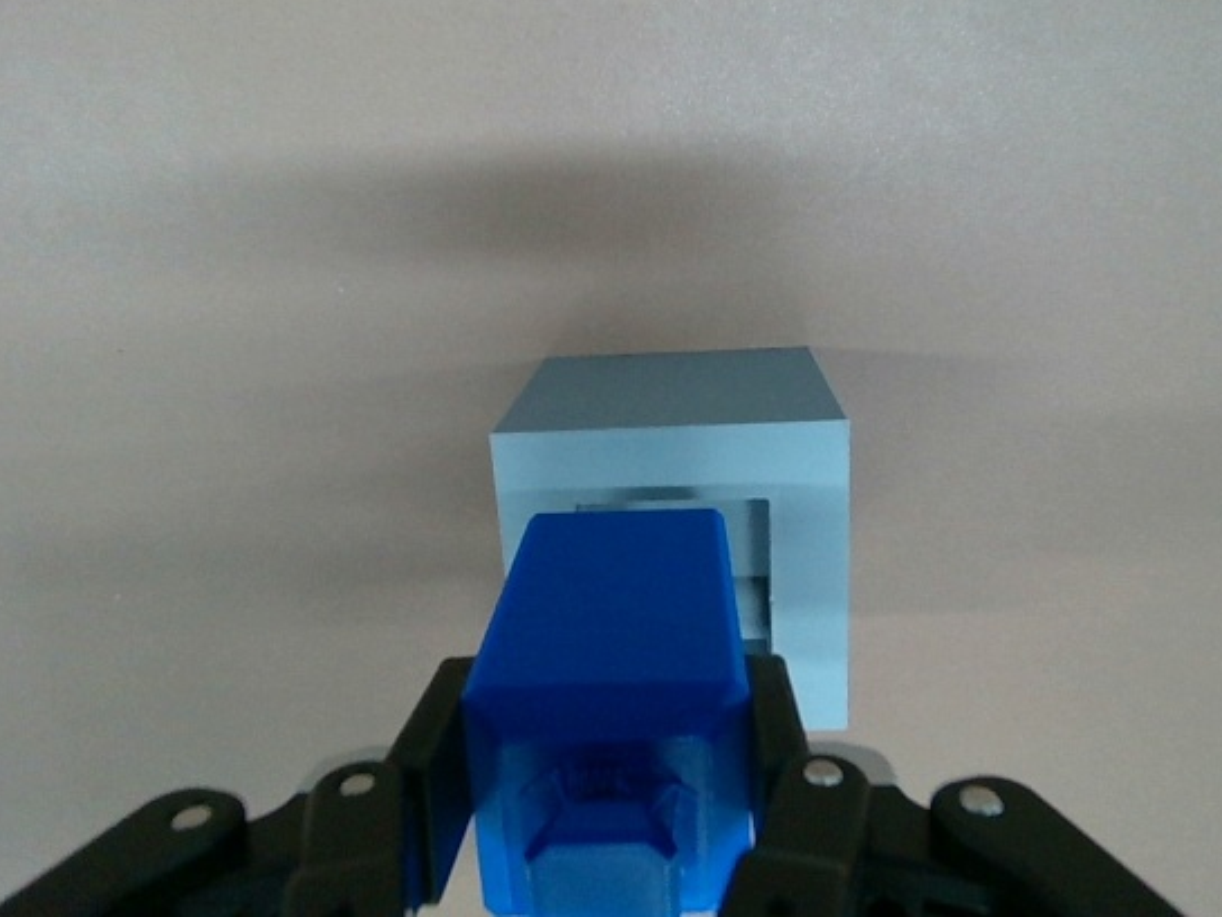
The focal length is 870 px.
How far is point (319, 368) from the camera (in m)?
0.296
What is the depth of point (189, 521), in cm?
31.2
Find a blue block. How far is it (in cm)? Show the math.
Pixel: (606, 693)
Edge pixels: (465, 716), (747, 711)
Apparent span = sqrt((747 - 465)**2 + (716 - 711)**2) = 282 px
Physical span ~ 4.2 cm
Distance = focal length * physical span / apparent span = 870 * 4.2 / 282 = 13.0 cm
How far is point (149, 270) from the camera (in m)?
0.288
